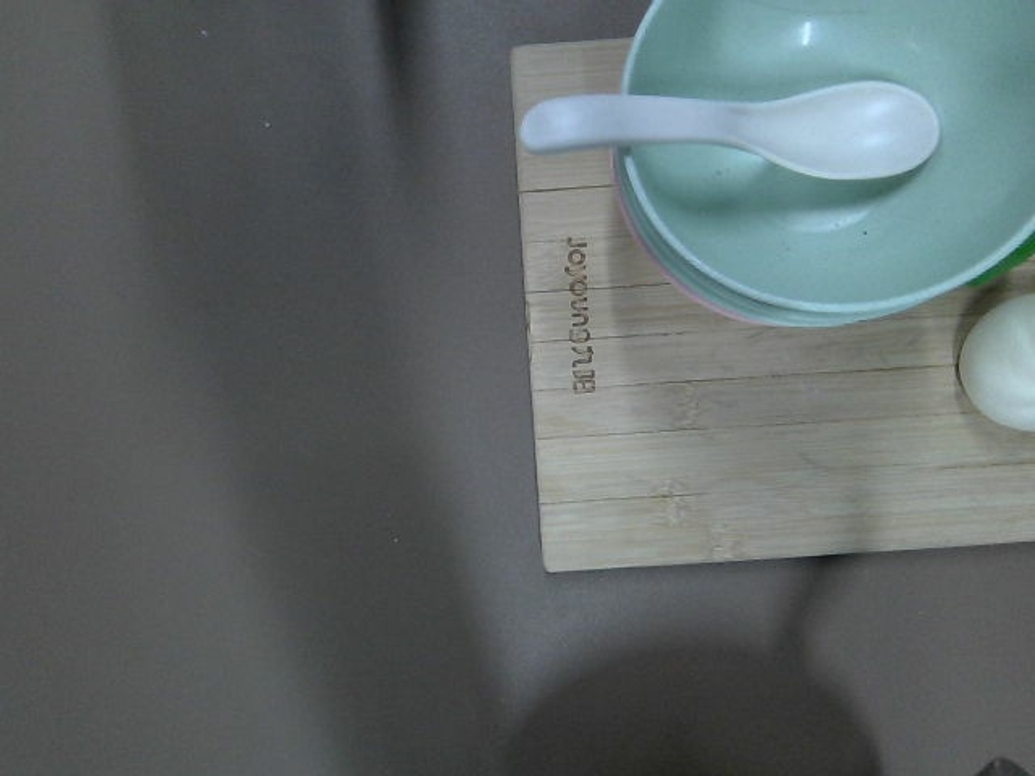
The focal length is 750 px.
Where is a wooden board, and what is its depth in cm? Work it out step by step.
Position in the image: (713, 437)
Edge pixels: (530, 359), (964, 335)
Size in pixels = √((964 - 530)² + (359 - 335)²) = 435 px
Actual size ≈ 19.8 cm
Depth = focal length · actual size / size in pixels = 750 · 19.8 / 435 = 34.1 cm
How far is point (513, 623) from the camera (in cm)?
36.8
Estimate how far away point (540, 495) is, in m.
0.351
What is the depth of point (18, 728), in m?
0.376
